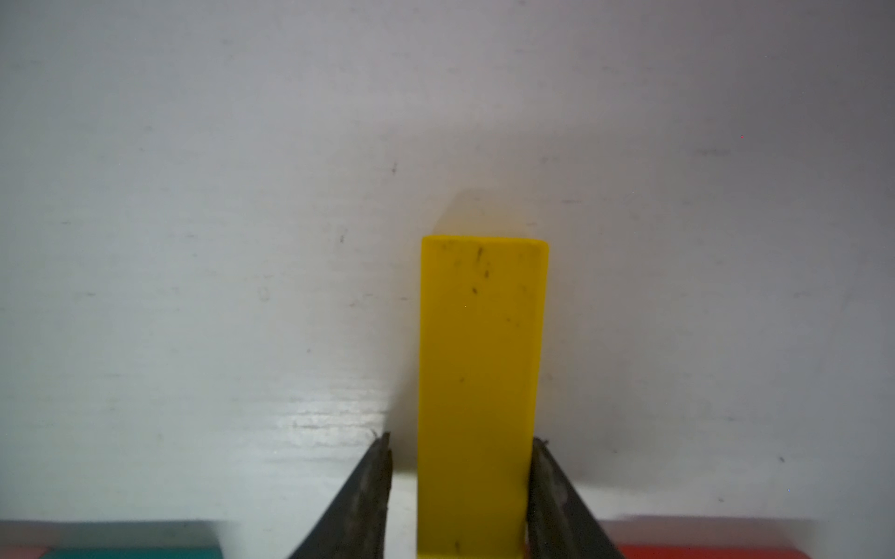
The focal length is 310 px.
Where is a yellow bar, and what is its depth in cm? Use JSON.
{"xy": [483, 274], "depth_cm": 7.3}
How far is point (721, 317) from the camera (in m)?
0.09
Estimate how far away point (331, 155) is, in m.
0.08
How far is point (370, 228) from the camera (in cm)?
8.7
